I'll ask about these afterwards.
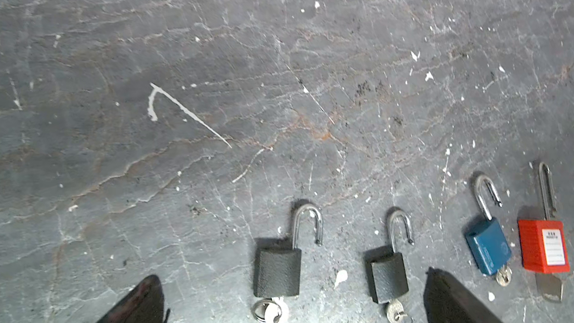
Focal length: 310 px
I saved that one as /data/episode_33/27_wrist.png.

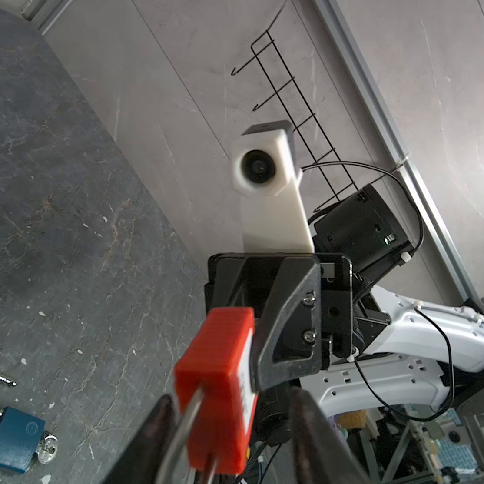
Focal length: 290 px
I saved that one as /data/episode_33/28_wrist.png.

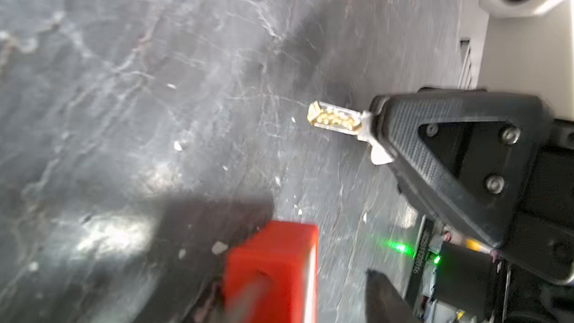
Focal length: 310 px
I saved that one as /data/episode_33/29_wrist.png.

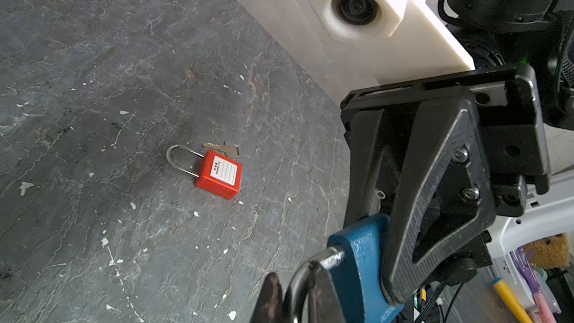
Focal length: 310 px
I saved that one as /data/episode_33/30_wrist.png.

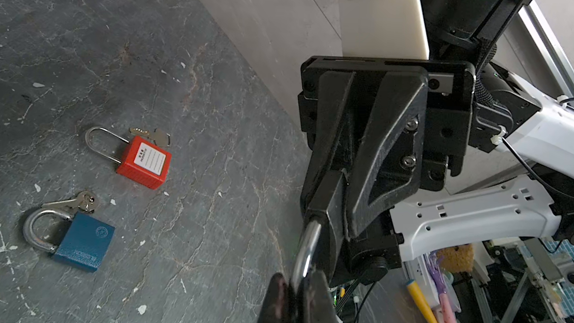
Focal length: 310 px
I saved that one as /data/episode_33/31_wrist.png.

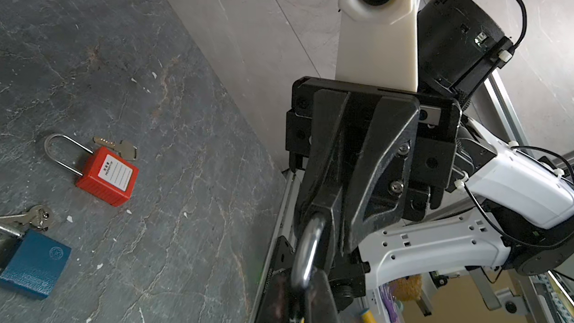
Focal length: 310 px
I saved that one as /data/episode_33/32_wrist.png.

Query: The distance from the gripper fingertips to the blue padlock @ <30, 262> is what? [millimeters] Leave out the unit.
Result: 239
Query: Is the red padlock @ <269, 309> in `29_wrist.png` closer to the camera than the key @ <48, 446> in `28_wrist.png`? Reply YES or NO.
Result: YES
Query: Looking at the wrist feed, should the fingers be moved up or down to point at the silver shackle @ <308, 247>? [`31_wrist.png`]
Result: up
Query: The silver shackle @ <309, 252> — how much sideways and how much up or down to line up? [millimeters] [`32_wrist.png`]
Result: 4 right and 13 up
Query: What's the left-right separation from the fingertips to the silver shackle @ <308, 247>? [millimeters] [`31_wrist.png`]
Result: 4 right
